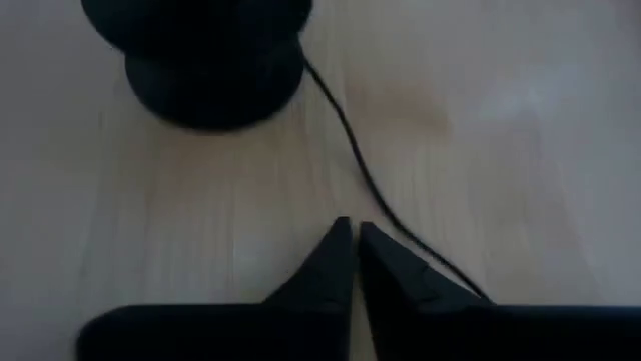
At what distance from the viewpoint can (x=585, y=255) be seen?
0.12m

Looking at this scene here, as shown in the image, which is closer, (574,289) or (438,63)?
(574,289)

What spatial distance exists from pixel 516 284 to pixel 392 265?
0.06 meters

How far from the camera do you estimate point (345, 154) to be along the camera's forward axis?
0.388ft

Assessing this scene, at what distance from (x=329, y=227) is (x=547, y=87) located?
12.3 cm

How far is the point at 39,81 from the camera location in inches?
4.44

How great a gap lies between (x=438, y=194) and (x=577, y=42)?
0.411 feet

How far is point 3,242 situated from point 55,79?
5.8 centimetres

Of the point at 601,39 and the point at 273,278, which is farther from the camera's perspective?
the point at 601,39

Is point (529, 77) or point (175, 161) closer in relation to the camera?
point (175, 161)

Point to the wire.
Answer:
(442, 261)

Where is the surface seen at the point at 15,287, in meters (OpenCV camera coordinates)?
(-0.085, 0.029, 0.089)

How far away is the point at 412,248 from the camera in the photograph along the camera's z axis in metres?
0.11

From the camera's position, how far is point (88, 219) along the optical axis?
98 millimetres

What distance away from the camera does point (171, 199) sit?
0.10m

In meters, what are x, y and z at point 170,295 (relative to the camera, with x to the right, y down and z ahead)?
(-0.044, 0.032, 0.093)

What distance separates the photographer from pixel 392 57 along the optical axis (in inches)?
5.47

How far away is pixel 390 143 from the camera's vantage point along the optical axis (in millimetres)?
122
